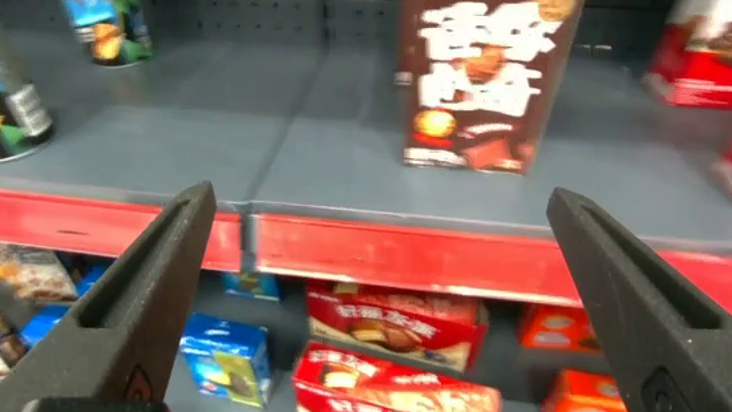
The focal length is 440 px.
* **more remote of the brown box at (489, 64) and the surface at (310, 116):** the surface at (310, 116)
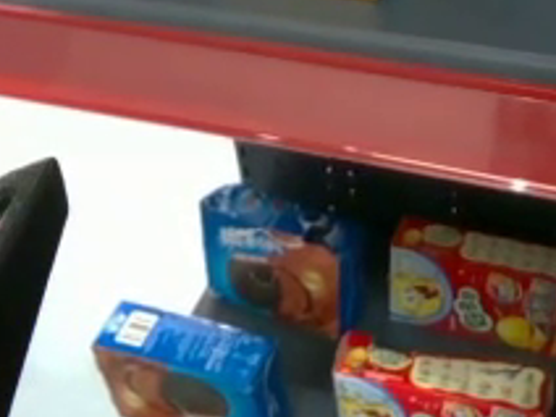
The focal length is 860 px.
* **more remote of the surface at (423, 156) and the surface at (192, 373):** the surface at (192, 373)
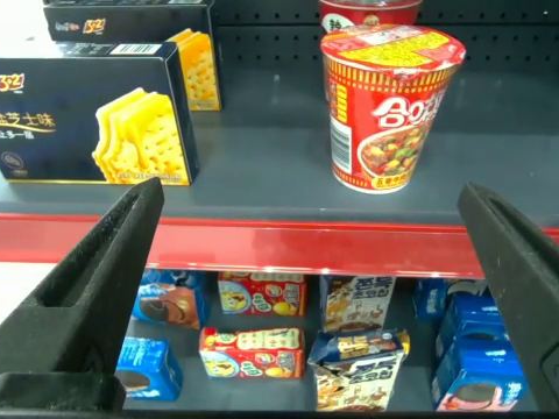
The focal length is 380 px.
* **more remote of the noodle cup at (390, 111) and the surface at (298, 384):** the surface at (298, 384)
